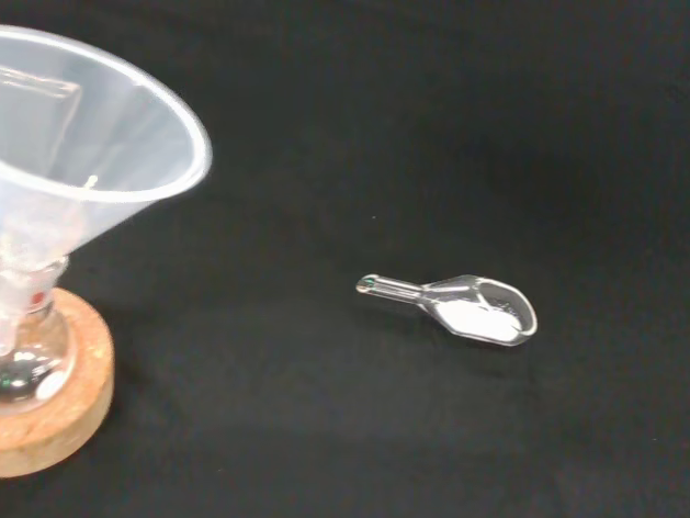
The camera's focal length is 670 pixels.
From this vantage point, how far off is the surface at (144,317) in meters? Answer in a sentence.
That's 0.339m.
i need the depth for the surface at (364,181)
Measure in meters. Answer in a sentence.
That's 0.446m.
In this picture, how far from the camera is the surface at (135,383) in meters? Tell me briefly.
Estimated at 0.317m.
